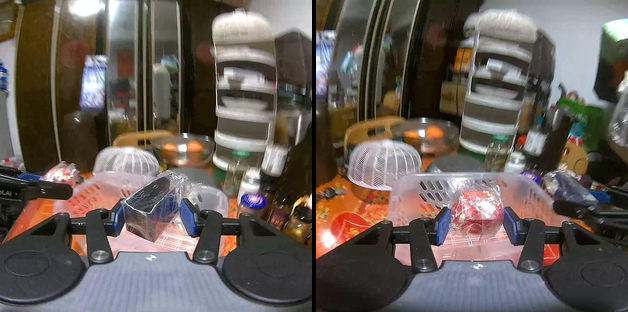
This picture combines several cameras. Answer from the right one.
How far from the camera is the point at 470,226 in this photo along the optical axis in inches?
5.01

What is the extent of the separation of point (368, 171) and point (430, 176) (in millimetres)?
174

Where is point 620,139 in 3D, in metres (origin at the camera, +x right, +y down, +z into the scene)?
(0.519, -0.070, 0.464)

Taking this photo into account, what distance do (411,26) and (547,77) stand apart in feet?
3.21

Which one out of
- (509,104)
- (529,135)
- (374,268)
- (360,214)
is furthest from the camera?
(509,104)

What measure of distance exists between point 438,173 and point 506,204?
17.9 centimetres

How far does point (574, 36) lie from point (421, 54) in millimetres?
1168

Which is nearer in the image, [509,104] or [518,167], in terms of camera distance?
[518,167]

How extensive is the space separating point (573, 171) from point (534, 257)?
102.5 cm

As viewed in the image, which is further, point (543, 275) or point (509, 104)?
point (509, 104)

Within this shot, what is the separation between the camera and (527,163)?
1.843 feet

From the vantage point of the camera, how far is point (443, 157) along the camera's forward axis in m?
0.56

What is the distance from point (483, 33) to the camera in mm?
542

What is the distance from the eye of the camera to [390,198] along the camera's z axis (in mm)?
258

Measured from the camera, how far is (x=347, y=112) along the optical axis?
1.05 meters

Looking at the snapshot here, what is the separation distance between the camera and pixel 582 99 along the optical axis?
3.622 feet

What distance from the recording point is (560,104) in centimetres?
115.6

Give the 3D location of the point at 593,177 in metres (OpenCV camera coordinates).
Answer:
(0.699, 0.111, 0.854)

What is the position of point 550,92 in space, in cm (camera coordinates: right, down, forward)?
(59.5, -49.6, 121.3)

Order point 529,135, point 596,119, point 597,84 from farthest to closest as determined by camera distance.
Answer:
point 596,119 > point 597,84 > point 529,135

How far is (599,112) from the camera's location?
0.91 meters

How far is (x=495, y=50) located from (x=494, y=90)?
0.494 ft

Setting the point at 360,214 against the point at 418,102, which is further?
the point at 418,102
